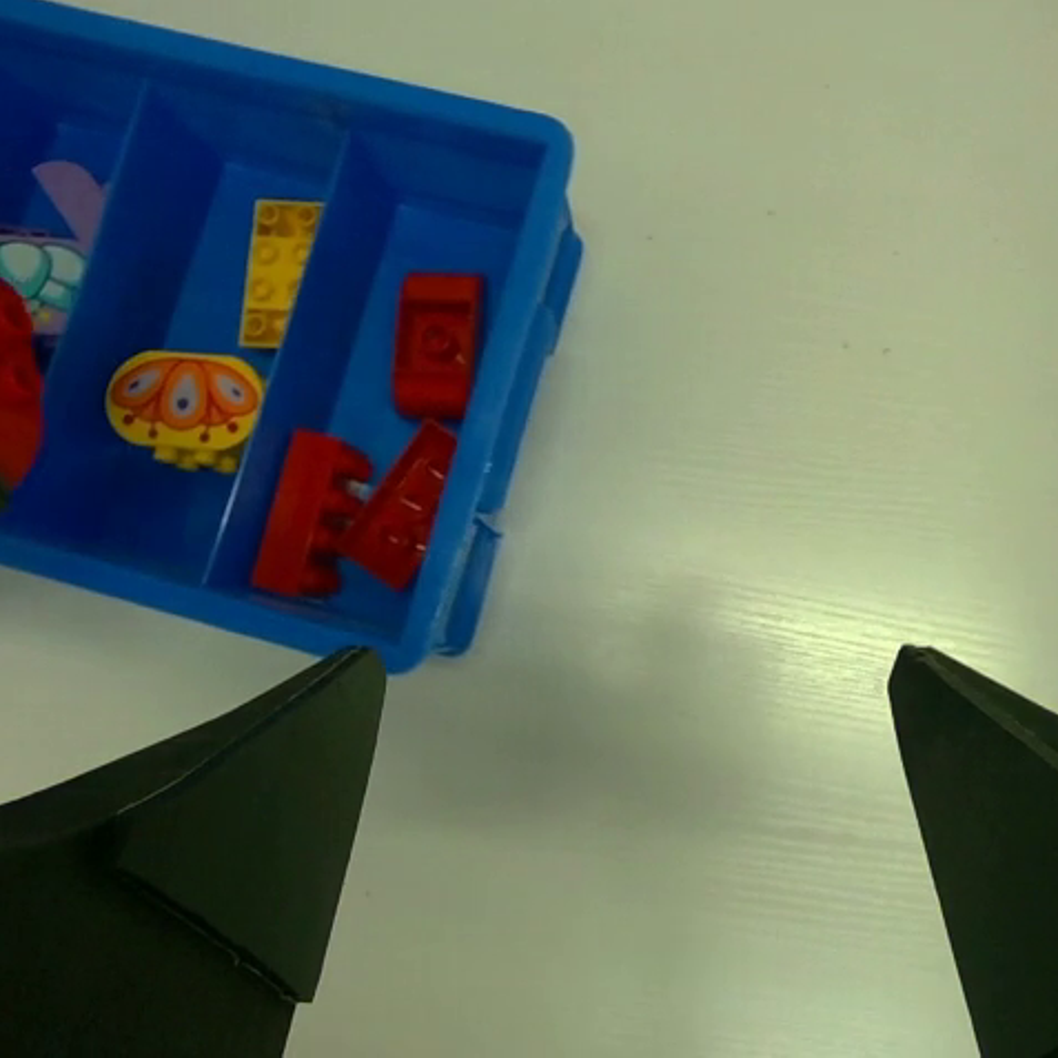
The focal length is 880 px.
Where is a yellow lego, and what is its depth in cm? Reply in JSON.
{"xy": [282, 238], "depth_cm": 36.0}
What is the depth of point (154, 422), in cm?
34.0
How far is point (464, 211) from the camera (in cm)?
37.2
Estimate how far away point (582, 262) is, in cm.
38.1
